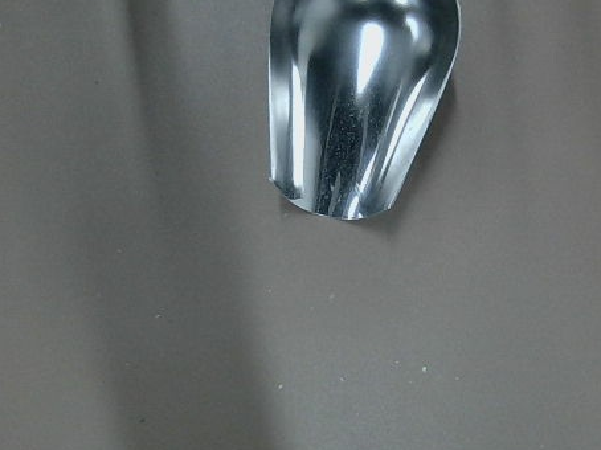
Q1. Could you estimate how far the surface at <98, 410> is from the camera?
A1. The depth of the surface at <98, 410> is 358 millimeters.

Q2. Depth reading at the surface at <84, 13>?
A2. In camera coordinates, the surface at <84, 13> has a depth of 360 millimeters.

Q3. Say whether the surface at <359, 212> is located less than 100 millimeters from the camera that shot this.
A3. nope

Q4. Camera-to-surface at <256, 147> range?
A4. The surface at <256, 147> appears at a camera distance of 353 millimeters.

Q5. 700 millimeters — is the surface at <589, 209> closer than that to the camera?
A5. yep

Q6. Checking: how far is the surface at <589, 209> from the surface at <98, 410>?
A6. The distance separating the surface at <589, 209> and the surface at <98, 410> is roughly 305 millimeters.

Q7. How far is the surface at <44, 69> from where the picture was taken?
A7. The surface at <44, 69> lies at roughly 361 millimeters from the camera.

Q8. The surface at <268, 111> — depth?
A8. The surface at <268, 111> is at a depth of 352 millimeters.

